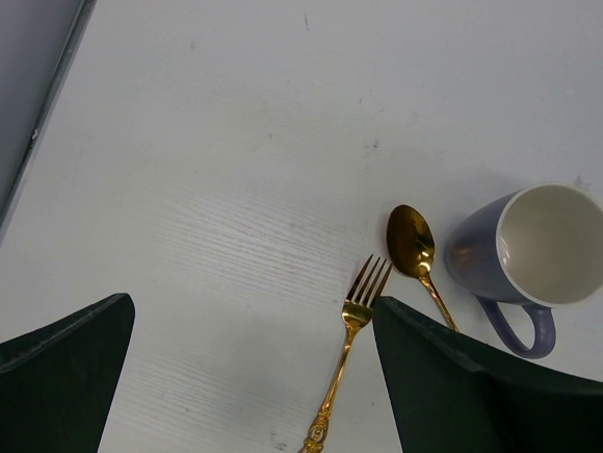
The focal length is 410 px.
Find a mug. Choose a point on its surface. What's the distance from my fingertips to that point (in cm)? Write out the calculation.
Where the fingertips would meet: at (253, 302), depth ≈ 14.9 cm
Mug: at (529, 250), depth ≈ 32.7 cm
Ahead = object depth - fingertip depth = 32.7 - 14.9 = 17.8 cm
Right of the fingertips ≈ 21.8 cm
Down from the fingertips ≈ -2.2 cm
Total distance = √(ahead² + right² + down²) = √(17.8² + 21.8² + (-2.2)²) = 28.2 cm
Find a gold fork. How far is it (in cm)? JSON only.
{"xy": [357, 311], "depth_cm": 35.0}
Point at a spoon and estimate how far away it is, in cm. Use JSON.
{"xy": [410, 238], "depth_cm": 33.3}
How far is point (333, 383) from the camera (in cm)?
34.5
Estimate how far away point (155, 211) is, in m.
0.36
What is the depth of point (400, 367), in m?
0.12
